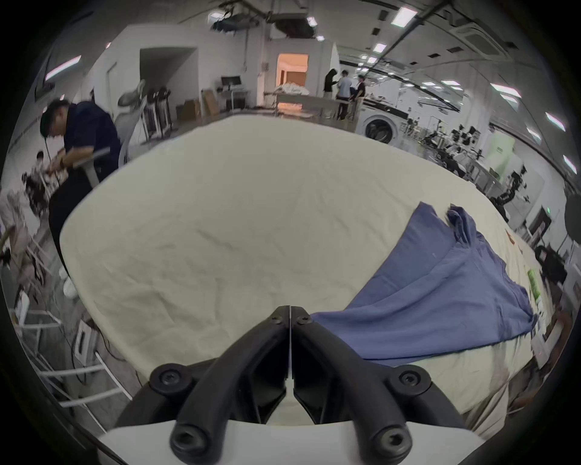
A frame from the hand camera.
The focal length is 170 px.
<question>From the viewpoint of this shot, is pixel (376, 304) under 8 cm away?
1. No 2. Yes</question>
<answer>1.</answer>
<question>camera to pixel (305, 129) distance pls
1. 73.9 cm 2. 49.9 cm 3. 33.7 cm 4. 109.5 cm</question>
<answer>1.</answer>
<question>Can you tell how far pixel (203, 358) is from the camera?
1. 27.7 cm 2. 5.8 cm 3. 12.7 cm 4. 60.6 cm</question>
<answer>3.</answer>
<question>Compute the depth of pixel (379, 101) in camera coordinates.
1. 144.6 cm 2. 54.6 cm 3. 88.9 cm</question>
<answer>1.</answer>
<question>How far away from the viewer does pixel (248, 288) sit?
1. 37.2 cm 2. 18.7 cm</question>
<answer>2.</answer>
